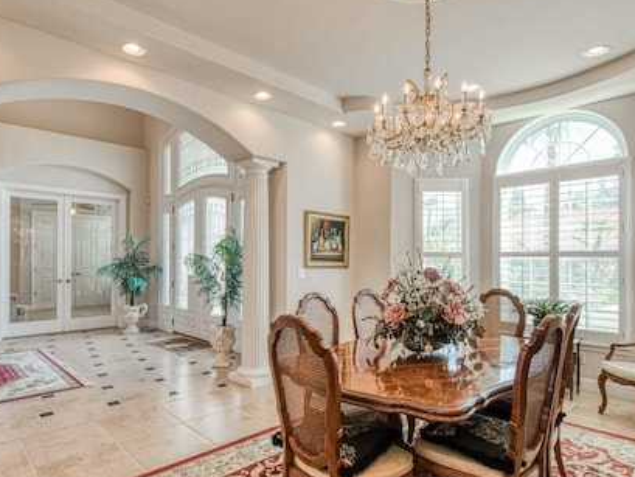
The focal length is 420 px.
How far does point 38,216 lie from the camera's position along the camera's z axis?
748 cm

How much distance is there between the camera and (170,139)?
26.6 feet

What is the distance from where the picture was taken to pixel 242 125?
14.3 feet

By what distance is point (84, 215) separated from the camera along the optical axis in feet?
26.5

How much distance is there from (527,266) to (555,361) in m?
3.26

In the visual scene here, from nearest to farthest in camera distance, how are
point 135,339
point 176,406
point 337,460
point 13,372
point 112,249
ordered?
point 337,460 → point 176,406 → point 13,372 → point 135,339 → point 112,249

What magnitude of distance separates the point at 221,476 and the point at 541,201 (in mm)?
4401

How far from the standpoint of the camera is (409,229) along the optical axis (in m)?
5.42

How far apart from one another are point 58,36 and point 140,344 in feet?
16.0

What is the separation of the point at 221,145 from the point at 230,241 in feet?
4.24

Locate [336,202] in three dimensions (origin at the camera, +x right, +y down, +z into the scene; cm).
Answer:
(22, -44, 536)

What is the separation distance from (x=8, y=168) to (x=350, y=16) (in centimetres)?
659

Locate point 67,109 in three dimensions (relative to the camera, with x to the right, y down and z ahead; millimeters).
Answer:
(-4755, -2427, 7834)

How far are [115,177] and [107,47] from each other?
5.53 metres

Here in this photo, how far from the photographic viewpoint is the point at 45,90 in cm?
325

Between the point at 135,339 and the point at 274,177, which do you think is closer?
the point at 274,177

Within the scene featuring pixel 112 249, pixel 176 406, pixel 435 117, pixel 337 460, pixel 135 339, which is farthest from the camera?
pixel 112 249

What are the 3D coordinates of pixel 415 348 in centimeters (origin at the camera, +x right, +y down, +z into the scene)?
(57, 65, 244)

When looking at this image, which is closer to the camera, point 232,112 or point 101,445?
point 101,445

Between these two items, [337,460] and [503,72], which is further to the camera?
[503,72]

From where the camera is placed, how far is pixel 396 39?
355 centimetres

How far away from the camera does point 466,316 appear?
2396mm

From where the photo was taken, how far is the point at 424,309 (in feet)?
7.82
